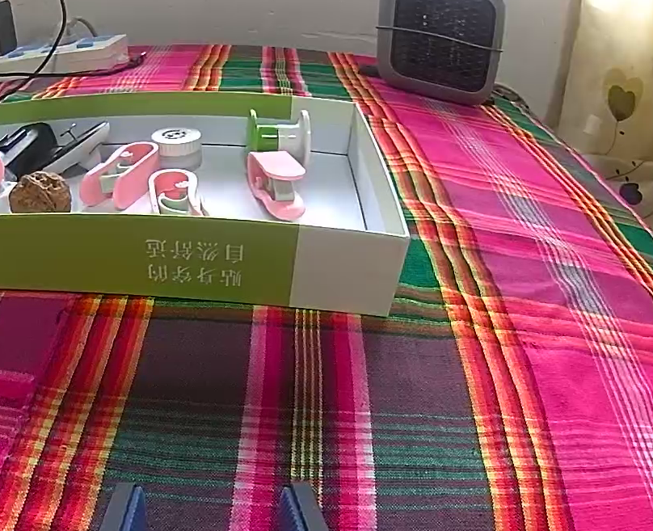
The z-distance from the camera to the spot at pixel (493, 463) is 14.0 centimeters.
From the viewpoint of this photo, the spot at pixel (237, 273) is 16.8 centimeters away.
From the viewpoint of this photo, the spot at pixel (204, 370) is 15.2 centimeters away.
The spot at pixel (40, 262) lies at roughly 16.0 centimeters from the camera.
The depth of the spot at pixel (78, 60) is 43.5 centimeters.
